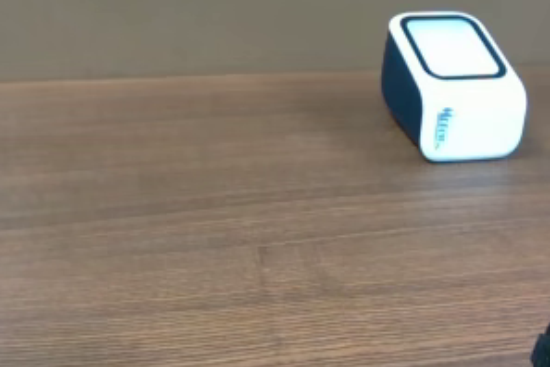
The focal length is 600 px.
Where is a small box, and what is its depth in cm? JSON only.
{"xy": [454, 91], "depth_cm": 46.2}
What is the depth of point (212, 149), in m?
0.497
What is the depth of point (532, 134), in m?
0.531
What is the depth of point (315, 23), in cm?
61.9
